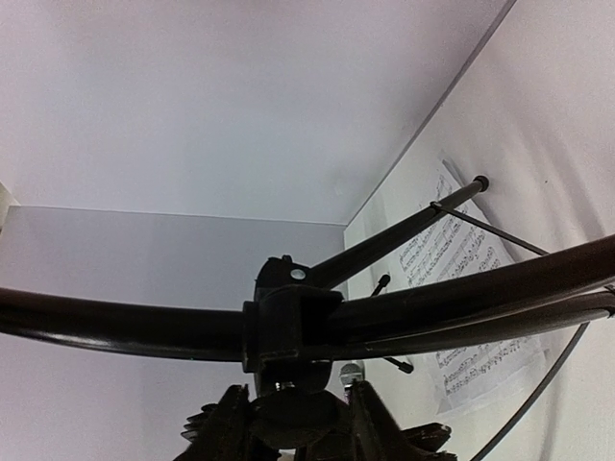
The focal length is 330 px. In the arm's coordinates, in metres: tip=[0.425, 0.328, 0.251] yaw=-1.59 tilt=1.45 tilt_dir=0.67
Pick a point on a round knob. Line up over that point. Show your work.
Round knob: pixel (306, 415)
Going straight down, the gripper lands at: (298, 399)
Error right in the image ≈ 0.004 m
Error up in the image ≈ -0.005 m
Image right, in the arm's axes = (cos(yaw), sin(yaw)) = (cos(-1.59), sin(-1.59)) = (-0.019, -1.000)
Image up, in the arm's axes = (-sin(yaw), cos(yaw)) = (1.000, -0.019)
Move = error right · image right + error up · image up = 0.004 · (-0.019, -1.000) + (-0.005) · (1.000, -0.019) = (-0.005, -0.004) m
New position = tip + move = (0.425, 0.328) + (-0.005, -0.004) = (0.420, 0.324) m
Length of the move = √((-0.005)² + (-0.004)²) = 0.006 m
Lined up to begin with (within 0.02 m)? 0.006 < 0.02, so yes
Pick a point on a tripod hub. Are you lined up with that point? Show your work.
Tripod hub: pixel (288, 322)
Going straight down, the gripper lands at: (298, 399)
Error right in the image ≈ 0.017 m (measured in the arm's xy plane; from this camera angle, the point appears left of the landing spot)
Error up in the image ≈ 0.022 m
Image right, in the arm's axes = (cos(yaw), sin(yaw)) = (cos(-1.59), sin(-1.59)) = (-0.019, -1.000)
Image up, in the arm's axes = (-sin(yaw), cos(yaw)) = (1.000, -0.019)
Move = error right · image right + error up · image up = 0.017 · (-0.019, -1.000) + 0.022 · (1.000, -0.019) = (0.022, -0.017) m
New position = tip + move = (0.425, 0.328) + (0.022, -0.017) = (0.447, 0.311) m
Length of the move = √(0.022² + (-0.017)²) = 0.028 m
Lined up (within 0.02 m)? 0.028 ≥ 0.02, so no
